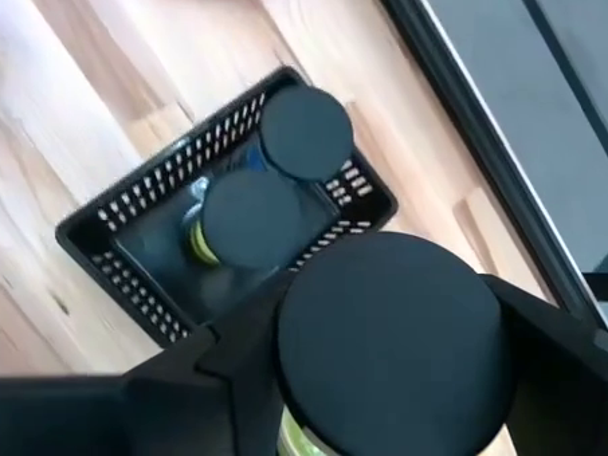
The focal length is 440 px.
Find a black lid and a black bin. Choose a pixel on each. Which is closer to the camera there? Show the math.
Black lid: pixel (393, 325), depth ≈ 8.0 cm
Black bin: pixel (130, 235), depth ≈ 26.0 cm
Comparison: 8.0 < 26.0
Answer: black lid
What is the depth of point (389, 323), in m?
0.08
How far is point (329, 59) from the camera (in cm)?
33.2
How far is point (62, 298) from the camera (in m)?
0.24
